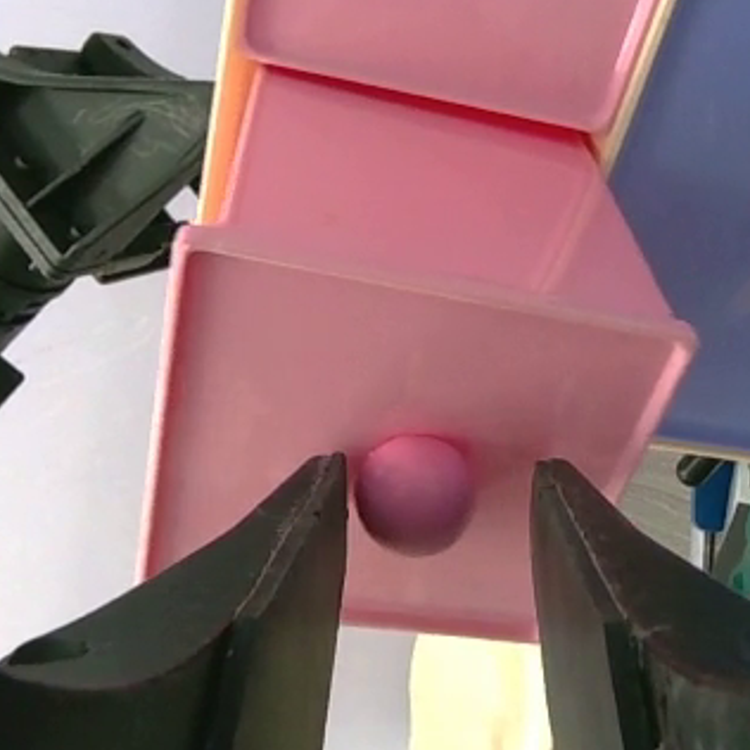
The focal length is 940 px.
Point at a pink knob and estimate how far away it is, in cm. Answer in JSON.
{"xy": [411, 494], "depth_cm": 14.2}
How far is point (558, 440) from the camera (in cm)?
14.9
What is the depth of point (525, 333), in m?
0.138
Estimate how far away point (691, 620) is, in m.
0.079
